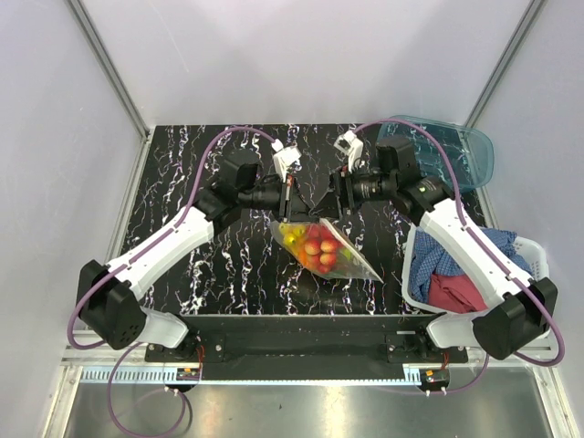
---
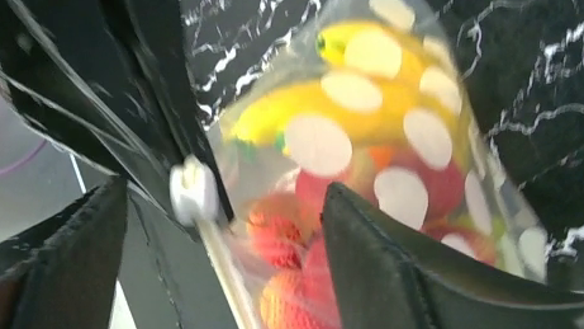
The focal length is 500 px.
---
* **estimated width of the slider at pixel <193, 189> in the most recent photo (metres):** 0.014
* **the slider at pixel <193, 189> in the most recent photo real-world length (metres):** 0.020
